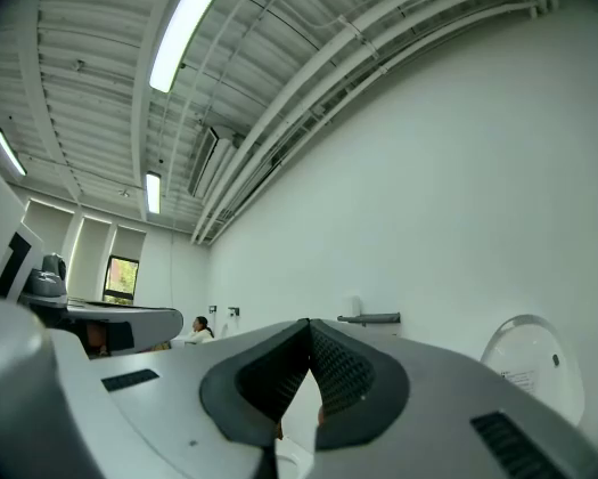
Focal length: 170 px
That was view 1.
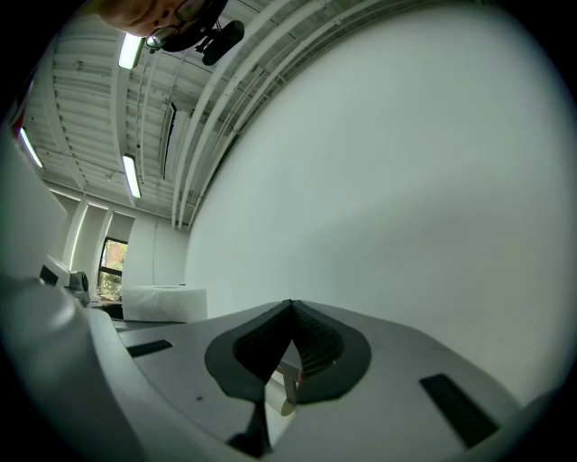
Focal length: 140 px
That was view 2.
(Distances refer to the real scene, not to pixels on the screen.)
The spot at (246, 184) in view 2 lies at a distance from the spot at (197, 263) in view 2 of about 114 cm.
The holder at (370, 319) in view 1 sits 80 cm from the camera.
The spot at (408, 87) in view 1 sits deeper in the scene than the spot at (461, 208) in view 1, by 27 cm.
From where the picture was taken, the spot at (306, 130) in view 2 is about 38 cm away.
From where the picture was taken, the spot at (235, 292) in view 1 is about 247 cm away.
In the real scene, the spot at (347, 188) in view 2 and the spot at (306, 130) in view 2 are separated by 30 cm, point to point.
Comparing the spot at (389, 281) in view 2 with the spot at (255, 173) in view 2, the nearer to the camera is the spot at (389, 281) in view 2.
